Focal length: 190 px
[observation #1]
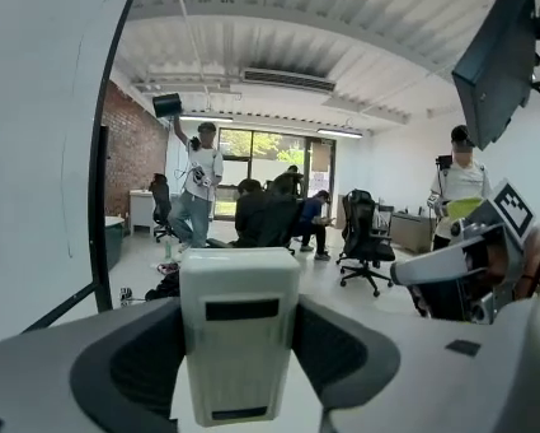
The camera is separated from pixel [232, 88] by 276 cm.
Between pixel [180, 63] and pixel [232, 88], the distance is 100 cm.
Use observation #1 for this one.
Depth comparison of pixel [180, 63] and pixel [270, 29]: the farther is pixel [180, 63].
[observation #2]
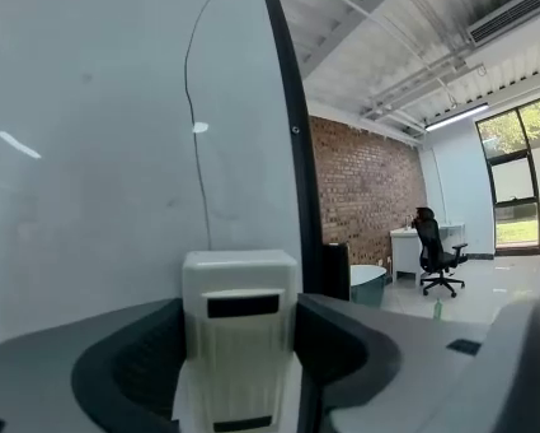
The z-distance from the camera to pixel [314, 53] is 180 cm.
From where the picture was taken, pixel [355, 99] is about 284 cm away.
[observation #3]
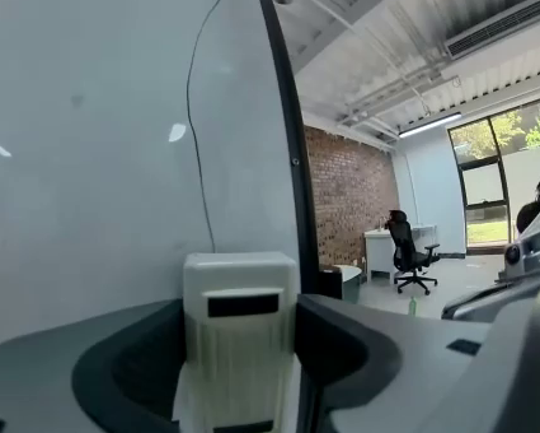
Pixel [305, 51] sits 175 cm from the camera.
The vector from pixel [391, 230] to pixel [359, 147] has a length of 190 cm.
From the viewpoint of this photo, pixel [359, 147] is 374 cm away.
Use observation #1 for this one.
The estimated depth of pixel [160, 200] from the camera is 306 cm.
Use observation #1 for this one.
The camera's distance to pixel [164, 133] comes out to 459 cm.
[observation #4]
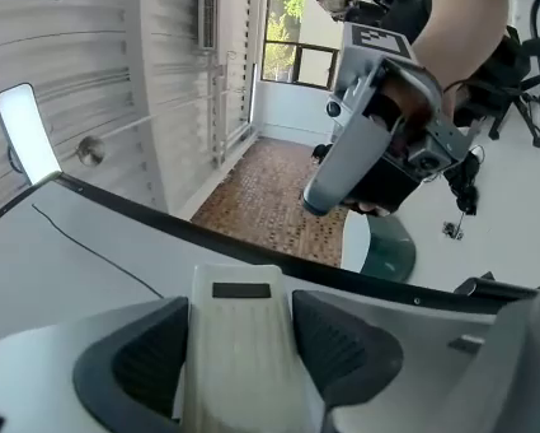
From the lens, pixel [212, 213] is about 268 cm away.
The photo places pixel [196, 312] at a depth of 9 cm.
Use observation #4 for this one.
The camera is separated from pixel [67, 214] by 16 cm.
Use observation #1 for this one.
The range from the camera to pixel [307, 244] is 354 cm.
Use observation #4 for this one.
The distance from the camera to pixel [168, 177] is 241 cm.
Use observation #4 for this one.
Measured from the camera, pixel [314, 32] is 358 cm away.
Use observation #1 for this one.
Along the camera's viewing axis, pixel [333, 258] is 333 cm out.
